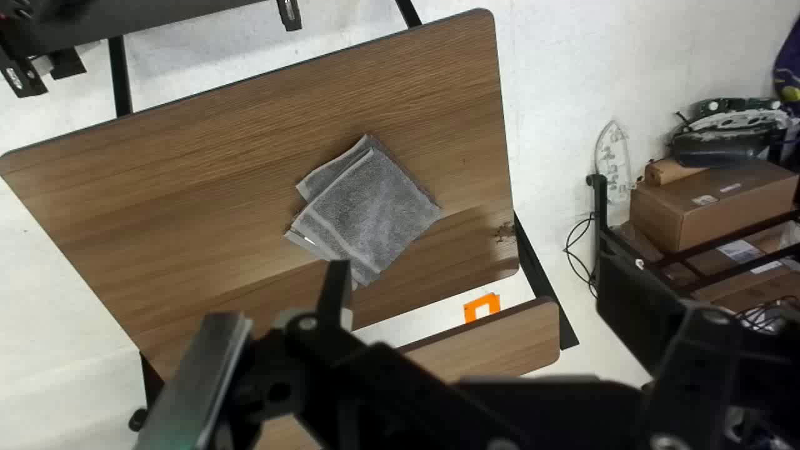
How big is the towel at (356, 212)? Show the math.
Real size ≈ 18.6 cm
Edges: (314, 254), (402, 168)
Size in pixels = √((402 - 314)² + (254 - 168)²) = 123 px
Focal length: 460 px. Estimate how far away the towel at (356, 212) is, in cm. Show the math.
Depth = focal length × real size / size in pixels = 460 × 18.6 / 123 = 69.6 cm
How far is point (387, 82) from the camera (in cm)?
59.0
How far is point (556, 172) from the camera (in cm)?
157.3
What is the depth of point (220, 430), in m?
0.082
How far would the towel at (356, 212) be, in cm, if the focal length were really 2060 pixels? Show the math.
Depth = focal length × real size / size in pixels = 2060 × 18.6 / 123 = 311.5 cm
